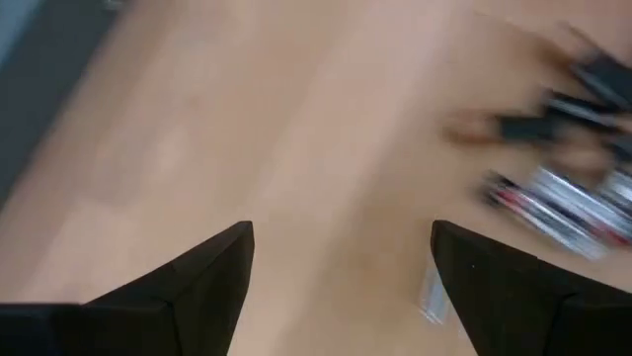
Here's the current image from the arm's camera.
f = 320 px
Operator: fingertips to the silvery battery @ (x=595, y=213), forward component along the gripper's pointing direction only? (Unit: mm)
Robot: roughly 27 millimeters
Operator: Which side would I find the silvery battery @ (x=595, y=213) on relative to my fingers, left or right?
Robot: right
